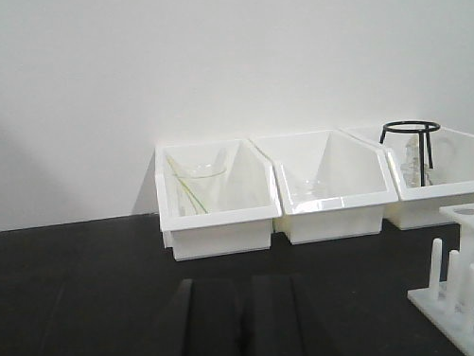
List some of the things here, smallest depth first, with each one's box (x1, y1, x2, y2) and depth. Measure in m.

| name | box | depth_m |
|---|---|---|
| clear glass beaker | [167, 149, 226, 215] | 0.669 |
| white plastic bin | [155, 140, 281, 260] | 0.690 |
| black metal ring stand | [379, 120, 441, 187] | 0.765 |
| white plastic bin | [252, 131, 397, 244] | 0.803 |

